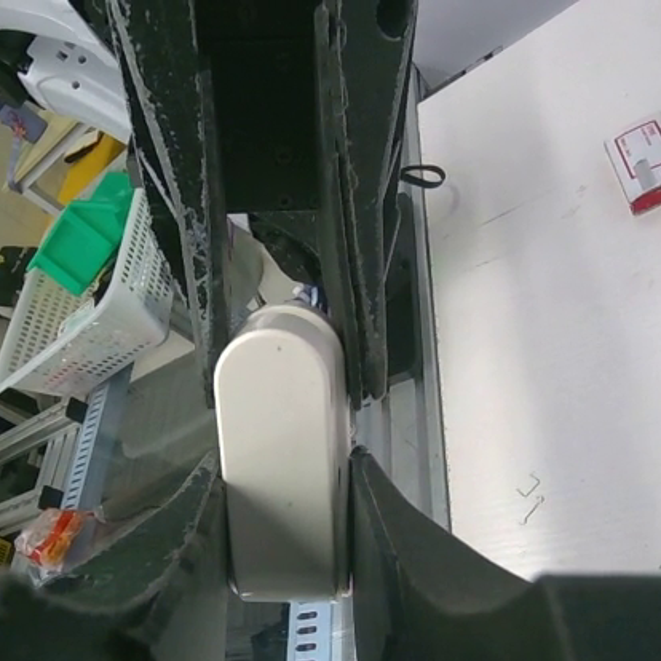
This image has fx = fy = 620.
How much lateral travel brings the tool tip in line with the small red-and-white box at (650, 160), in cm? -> 22.7 centimetres right
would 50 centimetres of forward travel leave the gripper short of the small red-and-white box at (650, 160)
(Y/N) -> N
